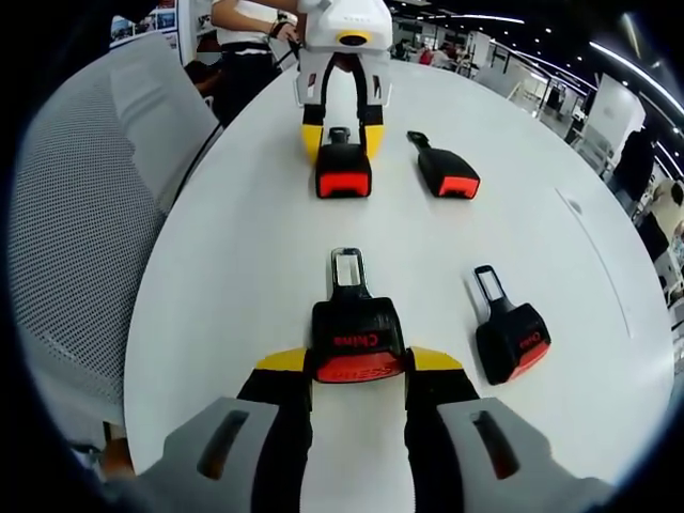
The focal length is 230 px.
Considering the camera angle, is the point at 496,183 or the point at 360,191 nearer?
the point at 360,191

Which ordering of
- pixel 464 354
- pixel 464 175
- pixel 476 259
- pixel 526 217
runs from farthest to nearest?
1. pixel 526 217
2. pixel 464 175
3. pixel 476 259
4. pixel 464 354

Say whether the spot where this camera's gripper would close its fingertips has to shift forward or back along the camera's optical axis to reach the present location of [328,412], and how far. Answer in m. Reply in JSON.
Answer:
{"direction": "back", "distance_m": 0.019}

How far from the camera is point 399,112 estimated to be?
1.218 feet

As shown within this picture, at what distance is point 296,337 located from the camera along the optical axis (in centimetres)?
13.3

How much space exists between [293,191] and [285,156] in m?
0.075

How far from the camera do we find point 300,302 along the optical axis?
0.147m

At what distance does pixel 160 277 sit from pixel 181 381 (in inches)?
3.70

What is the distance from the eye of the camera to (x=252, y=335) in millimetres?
131

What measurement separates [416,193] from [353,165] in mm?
74

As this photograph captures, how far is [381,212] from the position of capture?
202mm

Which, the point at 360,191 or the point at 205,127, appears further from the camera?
the point at 205,127

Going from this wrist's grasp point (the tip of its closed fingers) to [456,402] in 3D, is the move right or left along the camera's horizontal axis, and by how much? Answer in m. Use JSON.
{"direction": "right", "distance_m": 0.033}

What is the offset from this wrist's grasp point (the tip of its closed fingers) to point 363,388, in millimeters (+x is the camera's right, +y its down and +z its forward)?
(4, 17, -9)

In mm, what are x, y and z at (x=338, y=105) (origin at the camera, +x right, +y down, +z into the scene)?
(-23, -295, 378)

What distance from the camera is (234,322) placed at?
0.134 metres

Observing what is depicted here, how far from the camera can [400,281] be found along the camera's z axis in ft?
0.528

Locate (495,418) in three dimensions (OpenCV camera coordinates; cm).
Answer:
(4.5, 5.0, 4.5)

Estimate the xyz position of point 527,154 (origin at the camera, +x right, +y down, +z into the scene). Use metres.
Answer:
(0.388, -0.219, 0.345)

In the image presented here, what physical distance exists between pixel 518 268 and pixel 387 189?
15.5cm

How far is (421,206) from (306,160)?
143mm

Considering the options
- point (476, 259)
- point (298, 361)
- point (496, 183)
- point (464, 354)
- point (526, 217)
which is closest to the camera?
point (298, 361)

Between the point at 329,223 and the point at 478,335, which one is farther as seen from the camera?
the point at 329,223

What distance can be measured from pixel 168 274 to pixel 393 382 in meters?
0.195

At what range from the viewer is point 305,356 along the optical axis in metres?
0.096

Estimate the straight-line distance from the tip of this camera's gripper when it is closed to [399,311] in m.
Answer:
0.043

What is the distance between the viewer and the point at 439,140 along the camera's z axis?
1.012 feet
